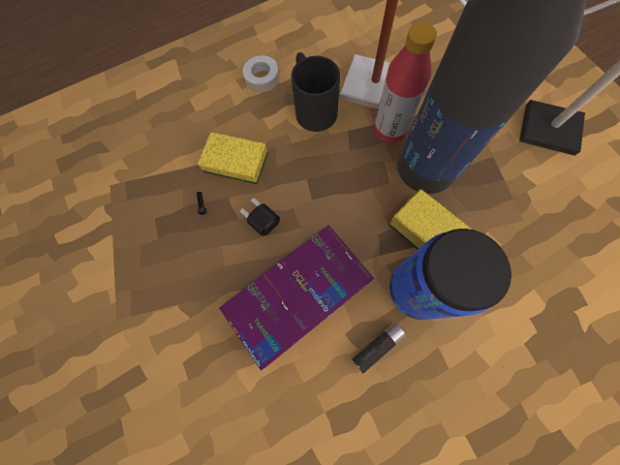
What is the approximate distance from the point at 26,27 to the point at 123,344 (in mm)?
2456

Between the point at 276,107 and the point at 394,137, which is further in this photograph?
the point at 276,107

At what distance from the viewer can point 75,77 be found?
173.6cm

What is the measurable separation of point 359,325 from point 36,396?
0.418m

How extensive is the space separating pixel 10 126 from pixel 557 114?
0.870 metres

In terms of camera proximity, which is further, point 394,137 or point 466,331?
point 394,137

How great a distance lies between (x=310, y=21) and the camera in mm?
564

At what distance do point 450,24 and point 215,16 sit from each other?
1752 mm

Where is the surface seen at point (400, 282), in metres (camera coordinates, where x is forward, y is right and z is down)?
(0.354, 0.102, 0.056)

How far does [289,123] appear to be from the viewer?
50.1 cm

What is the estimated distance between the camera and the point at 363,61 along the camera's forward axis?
20.23 inches

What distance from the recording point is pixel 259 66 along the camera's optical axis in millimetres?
525

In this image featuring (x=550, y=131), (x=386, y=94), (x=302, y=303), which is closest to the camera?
(x=302, y=303)

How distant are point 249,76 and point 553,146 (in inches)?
18.74

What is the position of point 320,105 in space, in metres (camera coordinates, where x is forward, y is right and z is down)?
(0.437, 0.014, -0.177)

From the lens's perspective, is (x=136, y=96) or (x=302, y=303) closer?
(x=302, y=303)

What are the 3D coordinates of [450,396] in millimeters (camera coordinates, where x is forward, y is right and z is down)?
(377, 169, 197)

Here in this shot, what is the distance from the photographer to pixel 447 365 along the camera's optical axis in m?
0.388

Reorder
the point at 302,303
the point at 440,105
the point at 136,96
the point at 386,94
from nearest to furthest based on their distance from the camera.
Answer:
the point at 440,105 → the point at 302,303 → the point at 386,94 → the point at 136,96

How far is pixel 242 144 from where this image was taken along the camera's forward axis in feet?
1.517

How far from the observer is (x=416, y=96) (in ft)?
1.279

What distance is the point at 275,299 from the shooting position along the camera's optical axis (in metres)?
0.380

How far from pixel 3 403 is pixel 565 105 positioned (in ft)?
2.931
